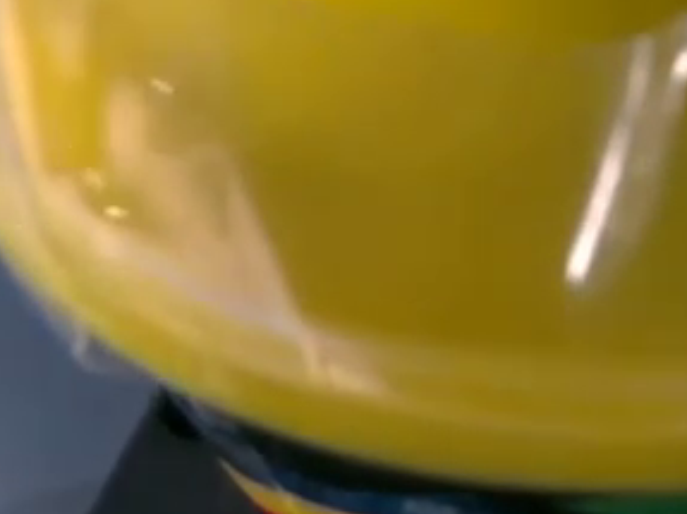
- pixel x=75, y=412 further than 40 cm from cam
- Nope
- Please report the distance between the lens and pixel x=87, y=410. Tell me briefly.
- Depth: 23.1 cm.
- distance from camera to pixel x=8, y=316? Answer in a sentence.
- The camera is 24.8 cm from pixel x=8, y=316.
